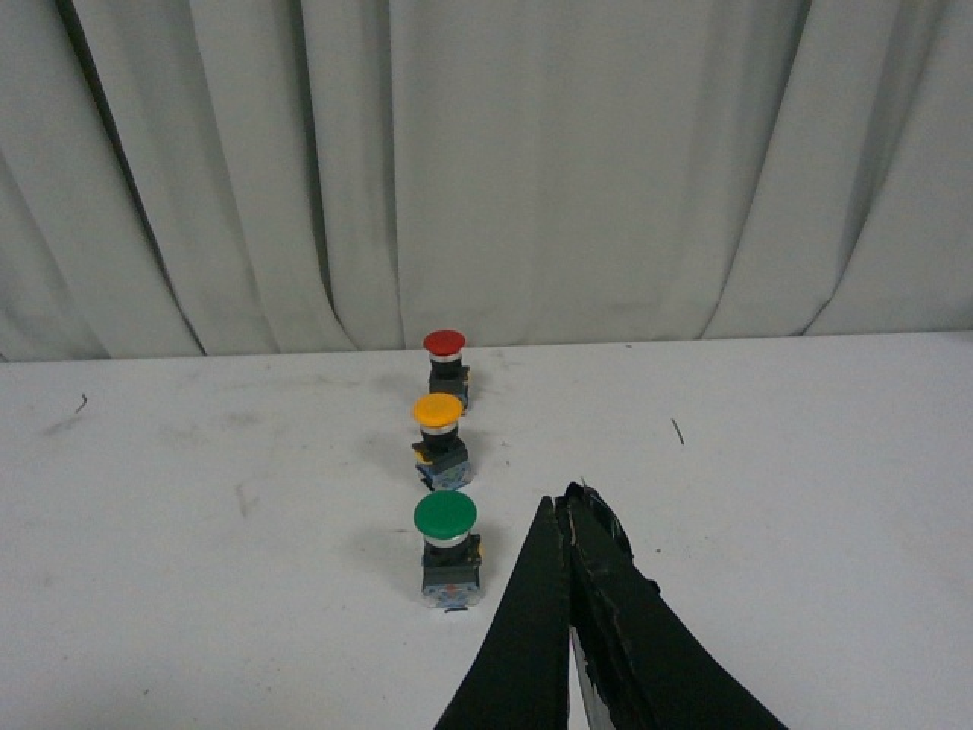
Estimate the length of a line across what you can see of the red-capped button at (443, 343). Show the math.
Real size ~ 3.7 cm
Edges: (423, 343), (464, 343)
Apparent size = 464 - 423 = 41 px
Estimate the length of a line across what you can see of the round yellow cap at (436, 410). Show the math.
Real size ~ 3.7 cm
Edges: (412, 410), (461, 410)
Apparent size = 461 - 412 = 49 px
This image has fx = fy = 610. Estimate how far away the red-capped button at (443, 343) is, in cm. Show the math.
Distance = focal length * real size / apparent size = 610 * 3.7 / 41 = 55.0 cm
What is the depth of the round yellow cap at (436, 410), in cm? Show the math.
Distance = focal length * real size / apparent size = 610 * 3.7 / 49 = 46.1 cm
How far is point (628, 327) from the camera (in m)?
0.672
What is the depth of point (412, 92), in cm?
50.9
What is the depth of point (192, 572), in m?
0.431
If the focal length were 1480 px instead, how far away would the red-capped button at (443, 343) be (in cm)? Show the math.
Distance = focal length * real size / apparent size = 1480 * 3.7 / 41 = 133.6 cm
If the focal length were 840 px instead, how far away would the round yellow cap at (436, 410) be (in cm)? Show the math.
Distance = focal length * real size / apparent size = 840 * 3.7 / 49 = 63.4 cm
